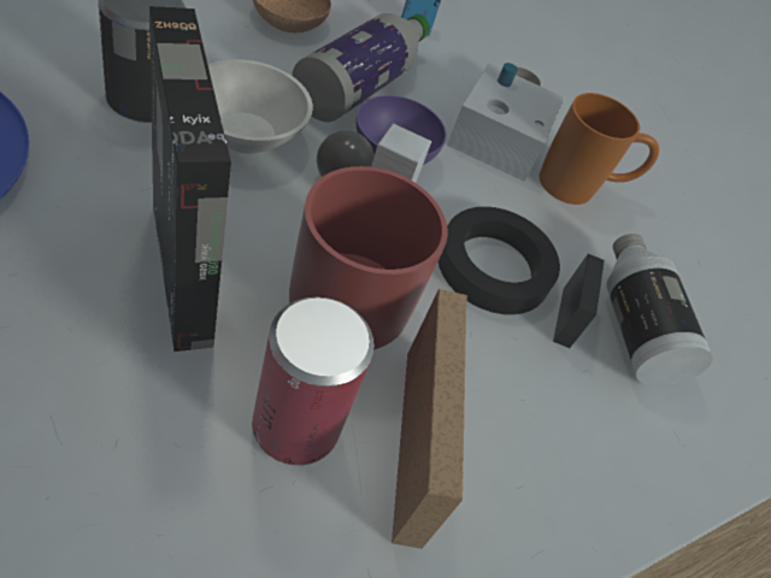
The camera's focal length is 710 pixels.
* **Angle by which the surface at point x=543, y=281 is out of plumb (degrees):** 90 deg
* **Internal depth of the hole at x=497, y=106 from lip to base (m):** 0.008 meters
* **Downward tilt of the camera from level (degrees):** 49 deg
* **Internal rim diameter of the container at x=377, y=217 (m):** 0.103 meters
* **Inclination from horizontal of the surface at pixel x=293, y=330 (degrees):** 0 deg
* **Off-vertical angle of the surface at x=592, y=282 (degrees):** 90 deg
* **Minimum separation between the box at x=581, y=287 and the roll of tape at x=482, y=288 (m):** 0.013 meters
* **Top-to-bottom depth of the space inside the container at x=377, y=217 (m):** 0.101 meters
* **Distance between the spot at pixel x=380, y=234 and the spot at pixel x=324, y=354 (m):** 0.213 meters
